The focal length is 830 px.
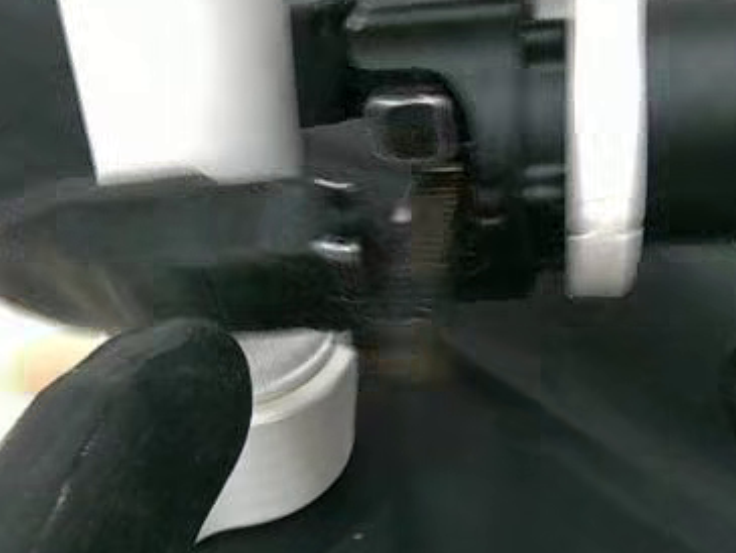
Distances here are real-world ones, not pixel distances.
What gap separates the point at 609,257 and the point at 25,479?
0.08 meters

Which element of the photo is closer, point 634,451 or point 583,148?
point 583,148

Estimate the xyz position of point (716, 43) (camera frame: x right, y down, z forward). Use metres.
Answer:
(0.051, -0.034, 0.117)

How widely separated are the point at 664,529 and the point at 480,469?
4.2 cm

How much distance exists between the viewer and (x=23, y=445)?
0.220ft

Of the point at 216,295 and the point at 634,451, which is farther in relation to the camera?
the point at 634,451

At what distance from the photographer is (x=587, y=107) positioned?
4.24 inches

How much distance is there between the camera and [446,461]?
19.1 cm

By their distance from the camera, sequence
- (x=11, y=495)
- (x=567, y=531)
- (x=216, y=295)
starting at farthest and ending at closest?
(x=567, y=531) → (x=216, y=295) → (x=11, y=495)

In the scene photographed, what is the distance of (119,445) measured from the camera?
7.1 centimetres

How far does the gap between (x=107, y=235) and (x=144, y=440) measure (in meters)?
0.04

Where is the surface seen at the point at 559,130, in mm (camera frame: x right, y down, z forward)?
(27, -21, 115)

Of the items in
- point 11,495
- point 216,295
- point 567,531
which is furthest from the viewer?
point 567,531

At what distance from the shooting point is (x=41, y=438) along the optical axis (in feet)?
0.22

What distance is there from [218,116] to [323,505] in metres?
0.10

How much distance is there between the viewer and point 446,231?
0.11m

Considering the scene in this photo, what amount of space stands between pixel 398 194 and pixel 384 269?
0.01 meters

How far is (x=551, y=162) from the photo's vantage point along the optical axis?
11.7 cm

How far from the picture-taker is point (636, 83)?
0.347 ft

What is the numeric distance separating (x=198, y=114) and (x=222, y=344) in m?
0.04

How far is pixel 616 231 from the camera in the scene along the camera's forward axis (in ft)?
0.37

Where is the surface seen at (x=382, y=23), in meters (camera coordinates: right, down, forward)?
(0.002, -0.037, 0.119)

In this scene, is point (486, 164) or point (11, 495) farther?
point (486, 164)
